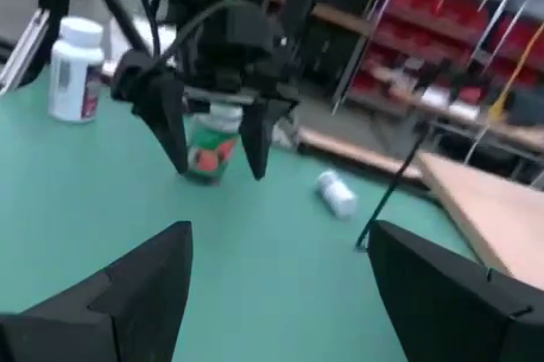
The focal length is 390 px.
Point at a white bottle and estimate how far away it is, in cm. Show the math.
Location: (76, 50)
Edges: (69, 121), (82, 18)
Span in pixels = √((82 − 69)² + (121 − 18)²) = 104 px
Actual span ≈ 13.7 cm
Depth = focal length × actual span ÷ span in pixels = 390 × 13.7 ÷ 104 = 51.4 cm
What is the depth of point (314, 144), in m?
0.71
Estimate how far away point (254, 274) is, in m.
0.39
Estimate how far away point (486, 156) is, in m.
2.91
